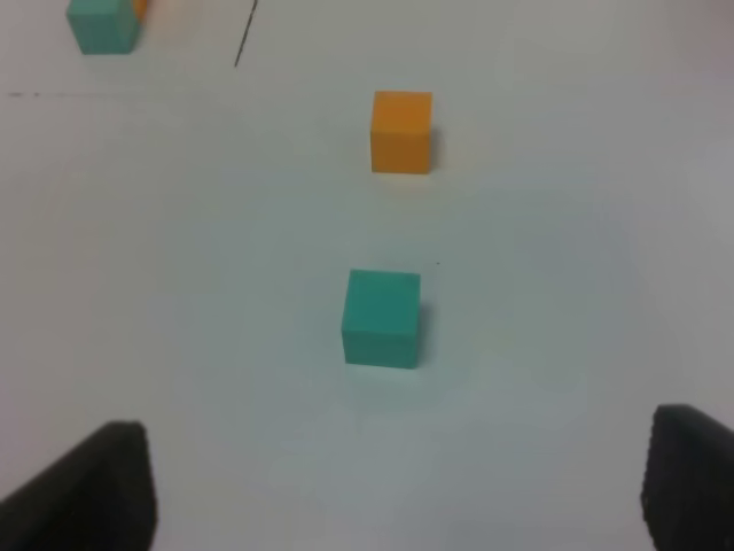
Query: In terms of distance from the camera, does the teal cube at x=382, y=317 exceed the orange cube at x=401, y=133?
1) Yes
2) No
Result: 2)
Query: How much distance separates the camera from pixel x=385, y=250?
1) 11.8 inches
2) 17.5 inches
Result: 2)
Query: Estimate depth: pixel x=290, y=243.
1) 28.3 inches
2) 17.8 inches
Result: 2)
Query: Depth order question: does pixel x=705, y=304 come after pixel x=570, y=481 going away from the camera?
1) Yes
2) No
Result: 1)
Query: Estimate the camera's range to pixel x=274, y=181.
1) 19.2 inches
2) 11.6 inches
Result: 1)
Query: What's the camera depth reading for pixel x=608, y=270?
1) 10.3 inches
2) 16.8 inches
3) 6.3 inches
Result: 2)
